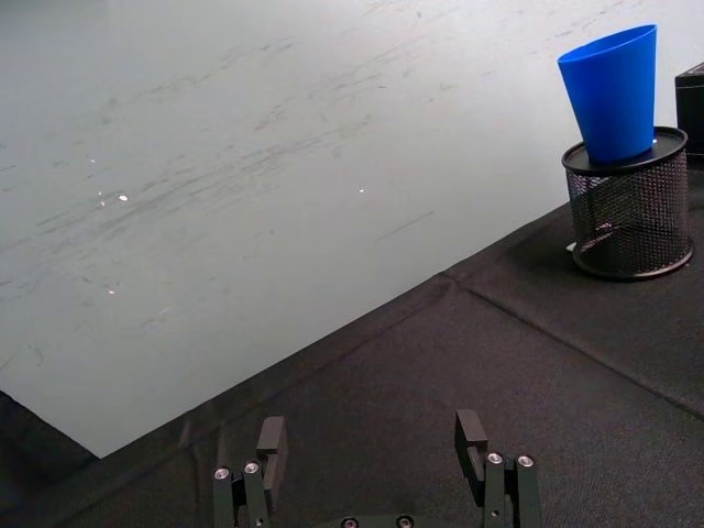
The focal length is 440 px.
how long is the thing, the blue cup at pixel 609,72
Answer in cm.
9.4 centimeters.
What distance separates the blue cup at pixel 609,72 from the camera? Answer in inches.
11.5 inches.
